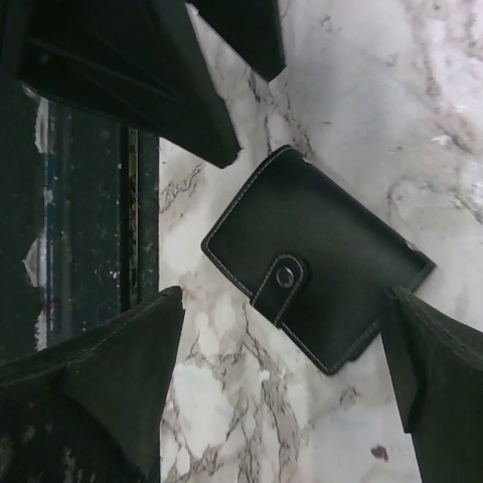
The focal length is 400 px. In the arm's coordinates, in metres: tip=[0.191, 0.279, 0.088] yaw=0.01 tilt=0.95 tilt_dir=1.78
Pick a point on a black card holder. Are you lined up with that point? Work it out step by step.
Black card holder: at (311, 257)
Going straight down, the gripper lands at: (315, 287)
Offset right in the image ≈ -0.002 m
Offset up in the image ≈ 0.016 m
Image right, in the arm's axes = (cos(yaw), sin(yaw)) = (cos(0.01), sin(0.01)) = (1.000, 0.010)
Image up, in the arm's axes = (-sin(yaw), cos(yaw)) = (-0.010, 1.000)
Move = offset right × image right + offset up × image up = -0.002 × (1.000, 0.010) + 0.016 × (-0.010, 1.000) = (-0.002, 0.016) m
Goal = tip + move = (0.191, 0.279) + (-0.002, 0.016) = (0.189, 0.295) m
Distance to move = √((-0.002)² + 0.016²) = 0.016 m
Lined up (within 0.02 m)? 0.016 < 0.02, so yes
